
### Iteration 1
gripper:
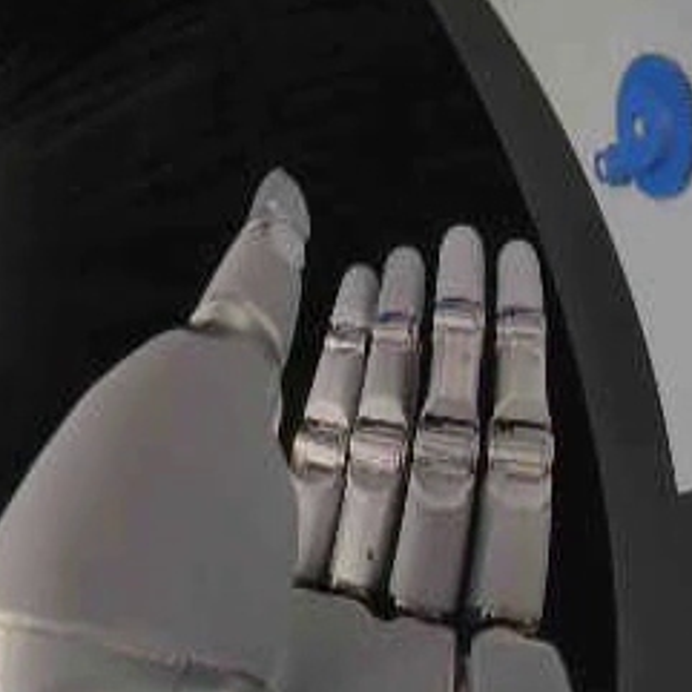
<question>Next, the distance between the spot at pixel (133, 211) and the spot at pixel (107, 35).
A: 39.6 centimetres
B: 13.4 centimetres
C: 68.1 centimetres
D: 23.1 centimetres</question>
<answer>C: 68.1 centimetres</answer>
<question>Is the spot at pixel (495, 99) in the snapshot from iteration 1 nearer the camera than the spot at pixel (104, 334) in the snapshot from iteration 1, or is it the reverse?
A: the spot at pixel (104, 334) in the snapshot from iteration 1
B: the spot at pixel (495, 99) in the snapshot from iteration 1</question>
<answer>B: the spot at pixel (495, 99) in the snapshot from iteration 1</answer>

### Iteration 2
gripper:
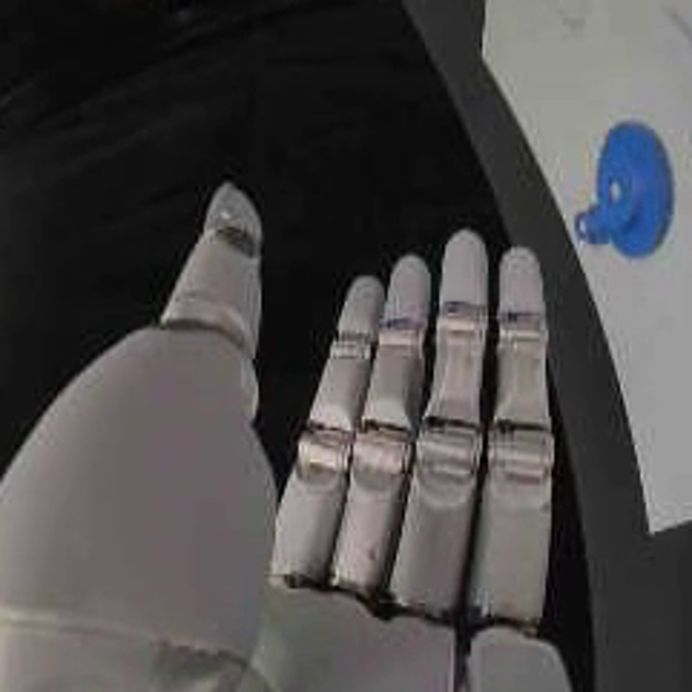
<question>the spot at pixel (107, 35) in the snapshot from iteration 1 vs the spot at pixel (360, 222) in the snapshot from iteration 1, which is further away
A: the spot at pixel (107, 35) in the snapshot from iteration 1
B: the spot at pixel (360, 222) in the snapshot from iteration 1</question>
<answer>A: the spot at pixel (107, 35) in the snapshot from iteration 1</answer>
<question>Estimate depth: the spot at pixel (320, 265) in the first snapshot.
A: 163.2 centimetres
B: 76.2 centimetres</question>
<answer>B: 76.2 centimetres</answer>
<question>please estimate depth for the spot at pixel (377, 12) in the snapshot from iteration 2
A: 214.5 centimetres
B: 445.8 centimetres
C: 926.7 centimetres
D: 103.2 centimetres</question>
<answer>D: 103.2 centimetres</answer>
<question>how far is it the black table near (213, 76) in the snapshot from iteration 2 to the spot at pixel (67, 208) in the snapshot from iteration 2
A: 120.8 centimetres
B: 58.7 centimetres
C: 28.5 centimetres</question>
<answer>B: 58.7 centimetres</answer>
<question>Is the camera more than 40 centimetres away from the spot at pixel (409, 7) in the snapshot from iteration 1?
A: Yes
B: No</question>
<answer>A: Yes</answer>
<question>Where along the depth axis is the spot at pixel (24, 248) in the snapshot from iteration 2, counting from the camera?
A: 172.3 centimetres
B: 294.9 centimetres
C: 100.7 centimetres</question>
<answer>C: 100.7 centimetres</answer>
